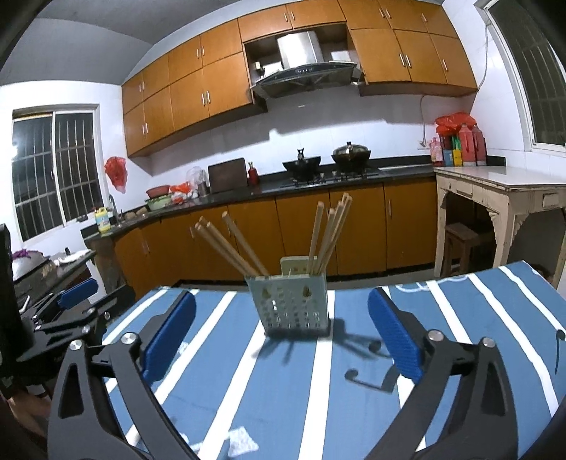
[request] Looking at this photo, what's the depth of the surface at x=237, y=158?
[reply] 206.8 cm.
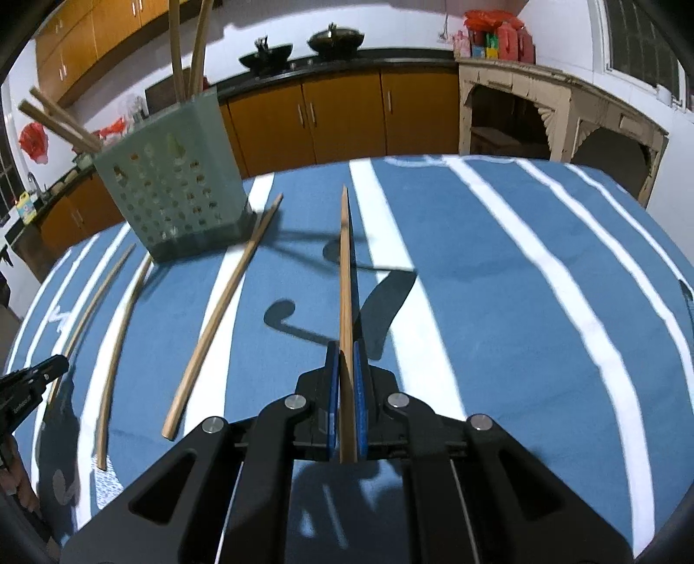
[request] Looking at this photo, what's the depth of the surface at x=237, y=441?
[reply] 6.6 cm.
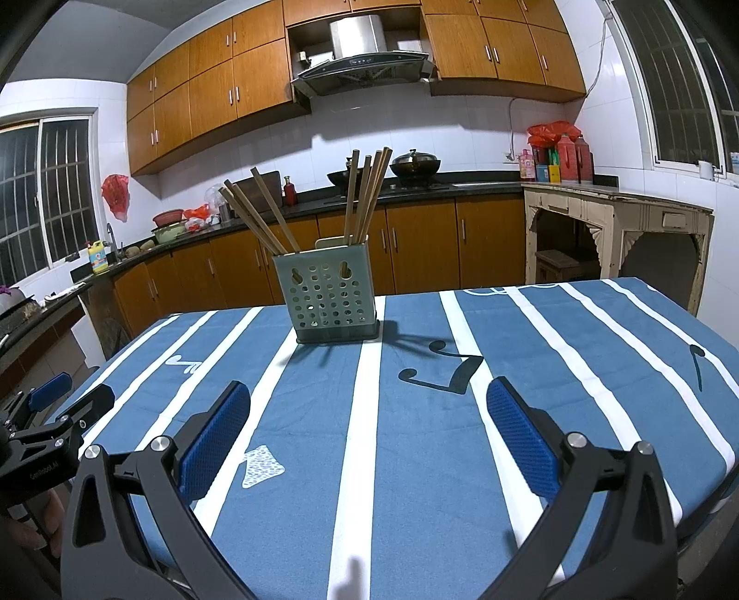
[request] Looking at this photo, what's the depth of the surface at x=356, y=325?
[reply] 41.4 cm.
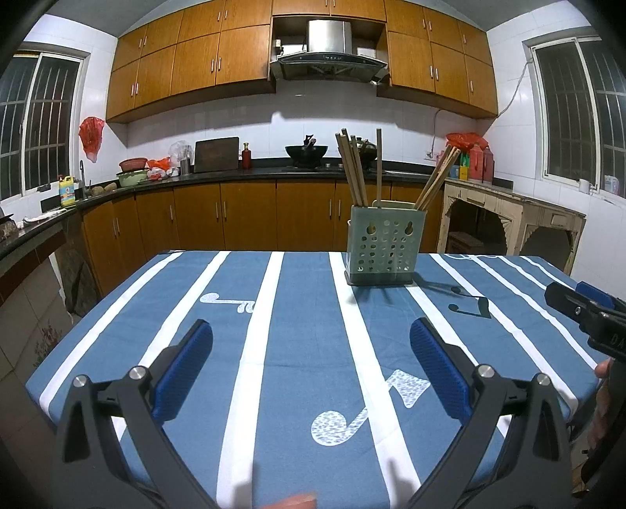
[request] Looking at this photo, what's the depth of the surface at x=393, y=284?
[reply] 42.9 cm.
